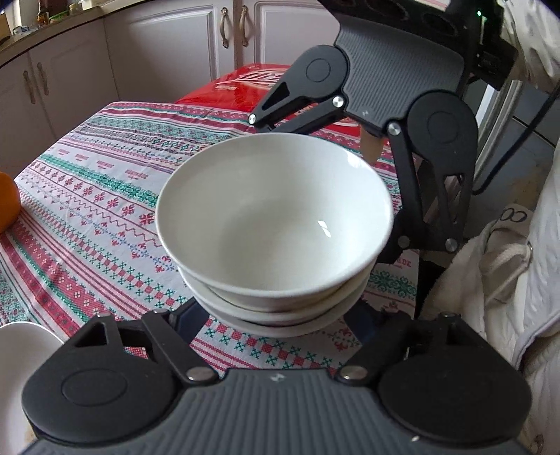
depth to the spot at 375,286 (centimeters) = 19
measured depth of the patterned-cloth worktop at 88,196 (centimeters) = 25
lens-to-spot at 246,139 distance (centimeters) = 15
